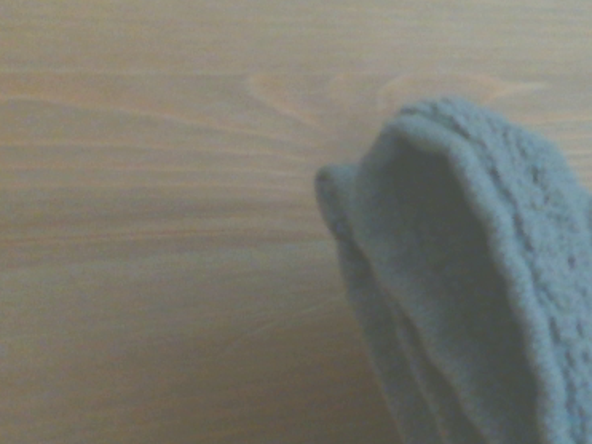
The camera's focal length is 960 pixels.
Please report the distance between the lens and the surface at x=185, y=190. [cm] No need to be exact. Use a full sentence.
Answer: Looking through the camera, the surface at x=185, y=190 is about 24 cm away.
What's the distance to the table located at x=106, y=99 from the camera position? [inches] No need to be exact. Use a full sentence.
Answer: The table located at x=106, y=99 lies at roughly 9 in from the camera.
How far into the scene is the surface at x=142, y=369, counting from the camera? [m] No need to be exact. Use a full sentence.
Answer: Along the camera's viewing axis, the surface at x=142, y=369 is 0.23 m out.
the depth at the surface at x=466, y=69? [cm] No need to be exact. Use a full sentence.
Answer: The distance between the lens and the surface at x=466, y=69 is 28 cm.
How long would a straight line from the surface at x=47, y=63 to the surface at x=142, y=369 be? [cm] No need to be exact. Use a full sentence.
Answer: As the crow flies, the surface at x=47, y=63 to the surface at x=142, y=369 is 7 cm.
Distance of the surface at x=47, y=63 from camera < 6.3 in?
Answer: No
